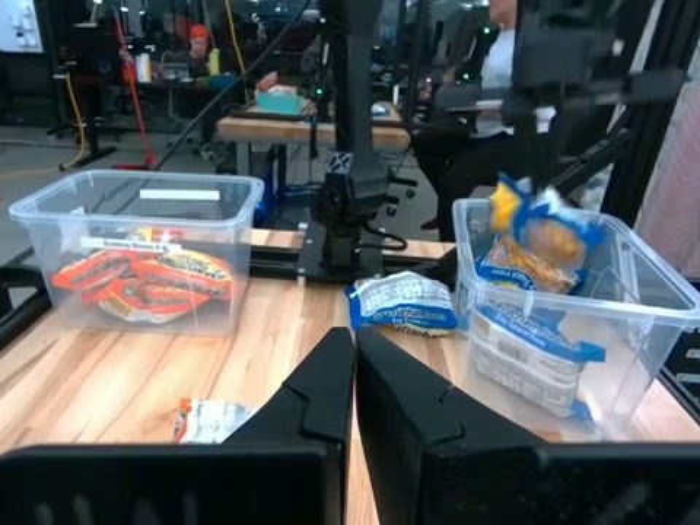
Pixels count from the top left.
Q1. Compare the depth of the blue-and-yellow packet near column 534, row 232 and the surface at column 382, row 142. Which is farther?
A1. The surface at column 382, row 142.

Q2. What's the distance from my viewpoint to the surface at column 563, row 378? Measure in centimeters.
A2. 44.0 centimeters.

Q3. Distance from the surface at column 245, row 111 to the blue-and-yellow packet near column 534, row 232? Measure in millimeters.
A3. 1919 millimeters.

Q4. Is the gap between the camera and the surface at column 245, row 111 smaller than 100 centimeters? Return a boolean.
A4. False

